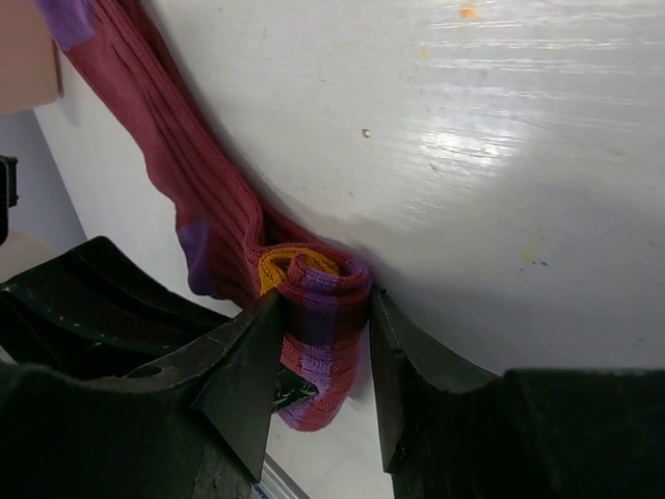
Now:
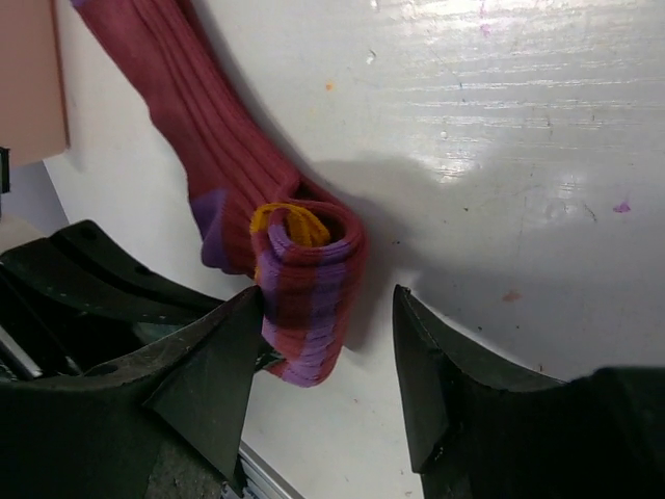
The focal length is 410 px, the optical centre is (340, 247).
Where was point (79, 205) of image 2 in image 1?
[74, 164]
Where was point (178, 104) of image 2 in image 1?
moved
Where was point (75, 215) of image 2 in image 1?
[70, 175]
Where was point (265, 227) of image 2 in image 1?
moved
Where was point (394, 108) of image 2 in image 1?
[601, 51]
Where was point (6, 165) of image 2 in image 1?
moved
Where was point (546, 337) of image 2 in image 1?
out of view
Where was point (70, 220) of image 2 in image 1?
[64, 180]
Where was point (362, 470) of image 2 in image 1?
out of view
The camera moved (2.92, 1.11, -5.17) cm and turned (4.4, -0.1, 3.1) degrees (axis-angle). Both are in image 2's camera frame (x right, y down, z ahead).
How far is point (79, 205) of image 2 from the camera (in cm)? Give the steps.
In image 1: (74, 164)
Lens distortion: small
Without the rotation = (74, 164) rotated by (-4.4, 0.1, -3.1) degrees = (75, 211)
Shift in y = 211 - 205 = 6 px, too small to triangulate
Depth by eye: about 48.0 cm
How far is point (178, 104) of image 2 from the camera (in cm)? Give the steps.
In image 1: it moved, so can't triangulate
Depth by eye: about 18.6 cm
